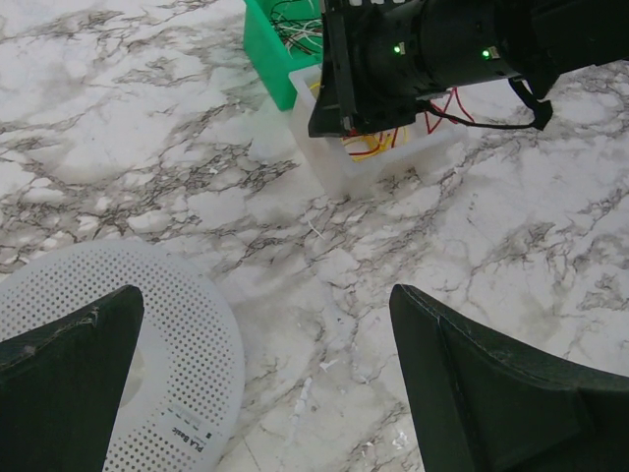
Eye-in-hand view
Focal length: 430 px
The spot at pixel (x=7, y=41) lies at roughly 0.437 m from the camera.
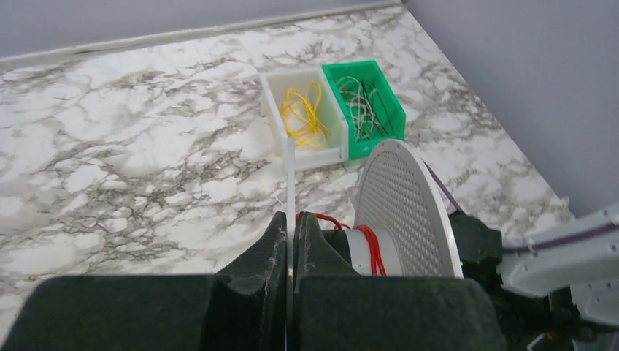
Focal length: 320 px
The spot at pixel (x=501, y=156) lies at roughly 0.704 m from the camera.
